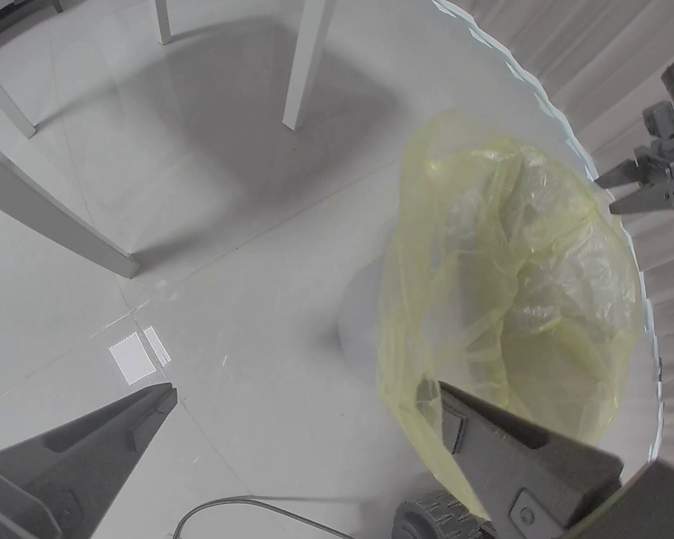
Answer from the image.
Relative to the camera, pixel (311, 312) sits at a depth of 338 millimetres.
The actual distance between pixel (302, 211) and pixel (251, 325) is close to 172 millimetres.
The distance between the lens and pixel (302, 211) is 366 millimetres.
